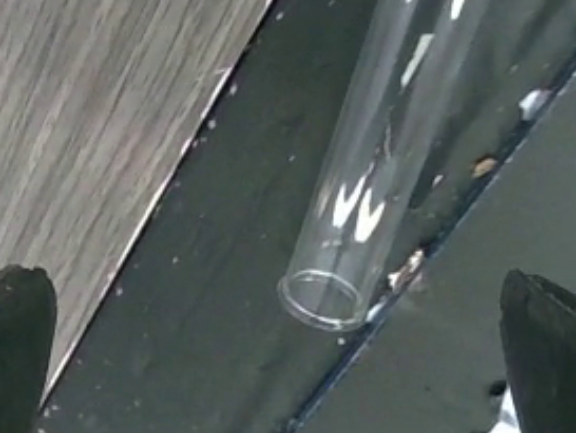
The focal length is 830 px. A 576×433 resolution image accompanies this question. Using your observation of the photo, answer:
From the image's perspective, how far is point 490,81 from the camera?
176 millimetres

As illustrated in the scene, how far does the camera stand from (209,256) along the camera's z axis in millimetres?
202

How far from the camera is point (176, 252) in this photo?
20.2 centimetres

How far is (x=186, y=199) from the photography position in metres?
0.20

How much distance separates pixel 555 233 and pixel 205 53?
0.09 metres

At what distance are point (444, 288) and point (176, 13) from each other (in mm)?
90

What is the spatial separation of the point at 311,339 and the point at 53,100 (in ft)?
0.28

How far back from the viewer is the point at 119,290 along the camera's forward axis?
20.9cm

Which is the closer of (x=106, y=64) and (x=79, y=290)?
(x=106, y=64)

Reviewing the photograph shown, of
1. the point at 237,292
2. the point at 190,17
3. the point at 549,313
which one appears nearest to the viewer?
the point at 549,313

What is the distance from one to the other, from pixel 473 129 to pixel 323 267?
0.05 m

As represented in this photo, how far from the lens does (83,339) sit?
21.7 centimetres

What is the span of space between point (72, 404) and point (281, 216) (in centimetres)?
8.4

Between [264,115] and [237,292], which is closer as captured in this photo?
[264,115]

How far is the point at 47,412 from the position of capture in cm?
23.1

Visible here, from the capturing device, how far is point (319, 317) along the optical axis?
20.8cm

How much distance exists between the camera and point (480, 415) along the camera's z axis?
0.22 metres

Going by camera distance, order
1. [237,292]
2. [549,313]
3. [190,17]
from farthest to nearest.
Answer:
1. [237,292]
2. [190,17]
3. [549,313]

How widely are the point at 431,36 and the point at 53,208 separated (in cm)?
9.7

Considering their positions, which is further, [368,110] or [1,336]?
[368,110]

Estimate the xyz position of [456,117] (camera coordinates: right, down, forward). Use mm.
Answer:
(37, -22, 181)

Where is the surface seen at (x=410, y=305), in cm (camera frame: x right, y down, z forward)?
(3.0, 2.2, 20.3)

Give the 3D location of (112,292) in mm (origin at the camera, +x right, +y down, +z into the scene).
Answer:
(-44, 19, 210)
